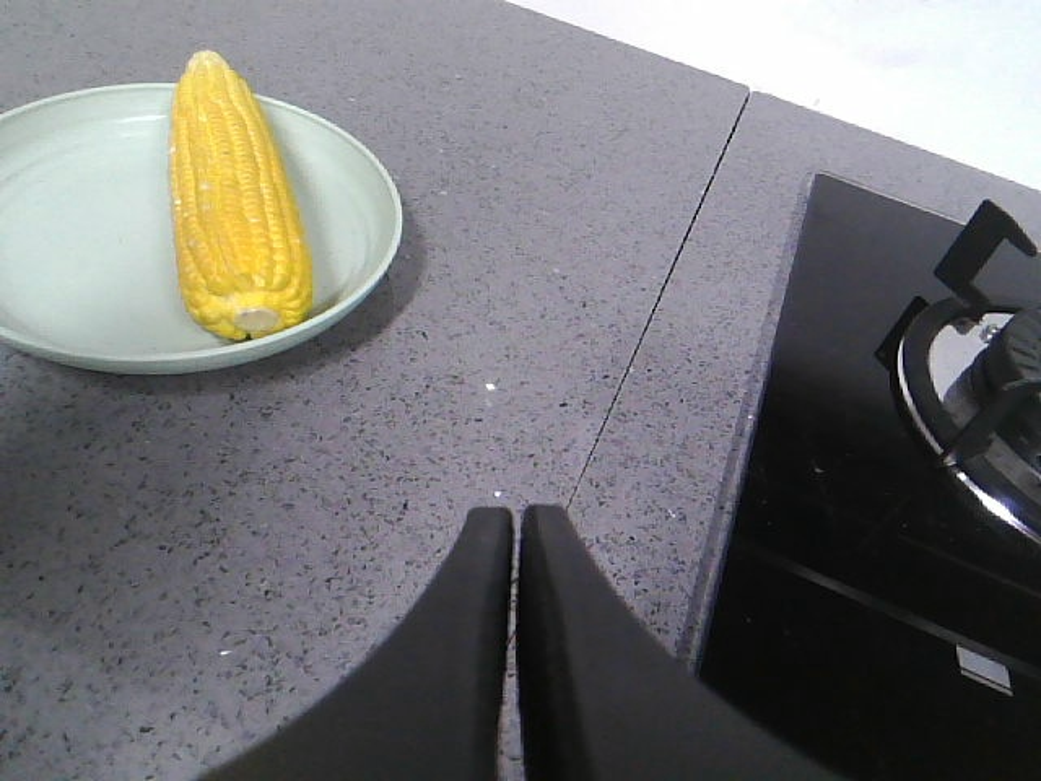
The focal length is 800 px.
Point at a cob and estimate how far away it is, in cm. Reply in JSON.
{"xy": [244, 256], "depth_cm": 31.8}
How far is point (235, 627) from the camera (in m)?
0.26
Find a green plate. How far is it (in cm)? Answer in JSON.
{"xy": [88, 264], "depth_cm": 34.9}
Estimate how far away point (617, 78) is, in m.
0.59
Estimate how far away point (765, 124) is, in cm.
57.9
